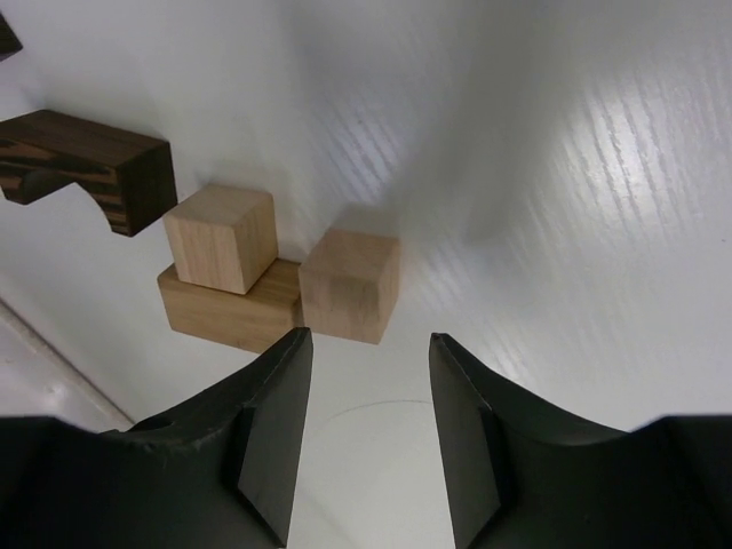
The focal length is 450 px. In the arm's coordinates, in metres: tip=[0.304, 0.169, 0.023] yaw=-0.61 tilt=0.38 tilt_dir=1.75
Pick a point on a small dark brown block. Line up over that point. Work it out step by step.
Small dark brown block: at (52, 149)
Going straight down, the gripper lands at: (375, 323)
Error right in the picture ≈ -0.121 m
Error up in the picture ≈ 0.051 m
Picture right, in the arm's axes = (cos(yaw), sin(yaw)) = (cos(-0.61), sin(-0.61)) = (0.820, -0.573)
Picture up, in the arm's axes = (-sin(yaw), cos(yaw)) = (0.573, 0.820)
Move = error right × picture right + error up × picture up = -0.121 × (0.820, -0.573) + 0.051 × (0.573, 0.820) = (-0.070, 0.111) m
Target = tip + move = (0.304, 0.169) + (-0.070, 0.111) = (0.234, 0.280) m
Length of the move = √((-0.070)² + 0.111²) = 0.131 m
Lined up before the move (within 0.02 m)? 0.131 ≥ 0.02, so no
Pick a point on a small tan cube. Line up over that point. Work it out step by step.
Small tan cube: at (222, 233)
Going straight down, the gripper lands at: (375, 323)
Error right in the picture ≈ -0.056 m
Error up in the picture ≈ 0.027 m
Picture right, in the arm's axes = (cos(yaw), sin(yaw)) = (cos(-0.61), sin(-0.61)) = (0.820, -0.573)
Picture up, in the arm's axes = (-sin(yaw), cos(yaw)) = (0.573, 0.820)
Move = error right × picture right + error up × picture up = -0.056 × (0.820, -0.573) + 0.027 × (0.573, 0.820) = (-0.030, 0.054) m
Target = tip + move = (0.304, 0.169) + (-0.030, 0.054) = (0.274, 0.223) m
Length of the move = √((-0.030)² + 0.054²) = 0.062 m
Lined up before the move (within 0.02 m)? 0.062 ≥ 0.02, so no
